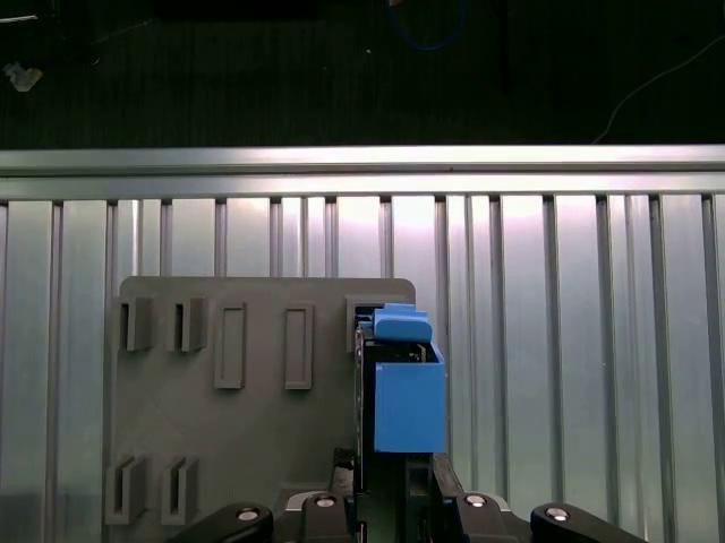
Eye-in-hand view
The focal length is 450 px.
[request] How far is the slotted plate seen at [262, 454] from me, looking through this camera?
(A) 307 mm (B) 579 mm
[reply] A
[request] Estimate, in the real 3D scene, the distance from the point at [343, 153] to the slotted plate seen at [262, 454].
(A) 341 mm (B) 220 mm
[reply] B
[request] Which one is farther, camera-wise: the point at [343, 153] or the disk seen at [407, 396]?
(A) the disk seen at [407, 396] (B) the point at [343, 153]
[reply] B
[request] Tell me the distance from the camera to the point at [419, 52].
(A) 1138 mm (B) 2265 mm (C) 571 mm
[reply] A
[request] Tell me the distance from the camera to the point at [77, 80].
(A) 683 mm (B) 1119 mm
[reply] B
